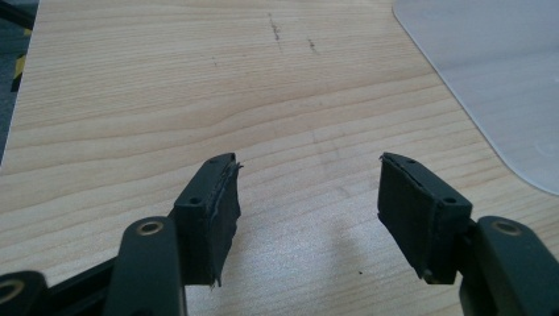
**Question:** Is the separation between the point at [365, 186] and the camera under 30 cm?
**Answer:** Yes

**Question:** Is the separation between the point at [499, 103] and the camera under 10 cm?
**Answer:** No

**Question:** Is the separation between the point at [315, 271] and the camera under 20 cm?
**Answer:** Yes

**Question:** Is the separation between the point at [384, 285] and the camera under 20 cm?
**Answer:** Yes

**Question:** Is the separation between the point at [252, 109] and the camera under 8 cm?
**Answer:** No

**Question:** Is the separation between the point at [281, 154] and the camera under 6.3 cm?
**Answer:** No

